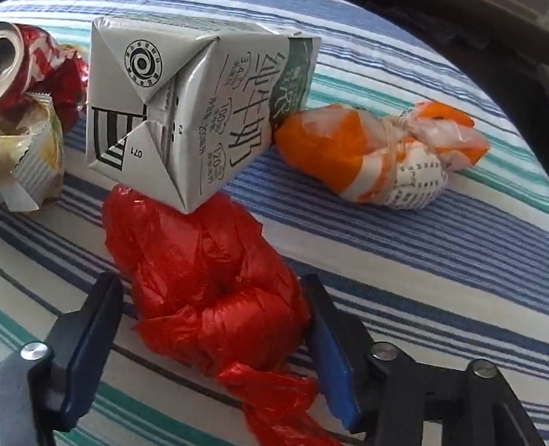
Need to know the nearer one: the orange bag seen at (x=379, y=152) or the carton seen at (x=186, y=116).
=> the carton
Out of the crumpled red plastic bag seen at (x=210, y=292) and the spot at pixel (x=78, y=403), which one is the farther away?
=> the crumpled red plastic bag seen at (x=210, y=292)
Which is farther away in this picture, the spot at pixel (x=462, y=162) or the spot at pixel (x=413, y=83)?
=> the spot at pixel (x=413, y=83)
